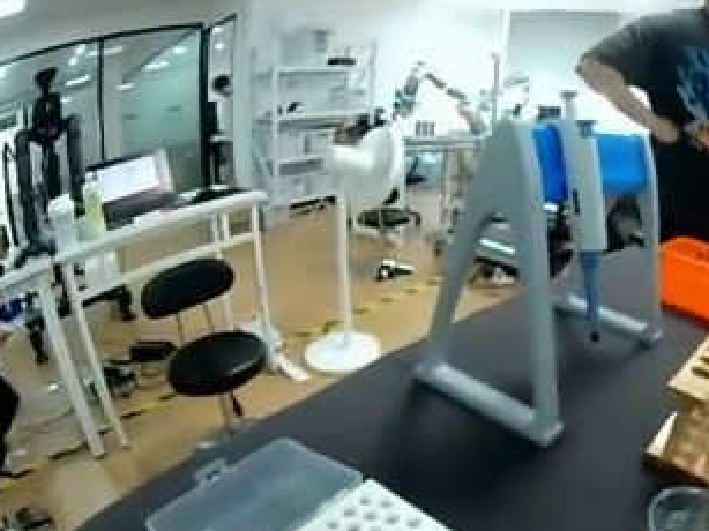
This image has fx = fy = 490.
(1) What is the depth value of point column 294, row 63? Roughly is fine.
Solution: Approximately 4.7 m.
(2) In this picture, how far from the camera is point column 153, row 146? Roughly is fine.
Solution: Approximately 5.5 m.
(3) depth check: point column 693, row 476 beyond point column 412, row 197? Write 1 for yes and 0 for no.
Solution: 0
(4) Estimate the real-world distance between point column 294, row 63 and point column 523, row 45. Roughly is fine.
Solution: Approximately 3.1 m.
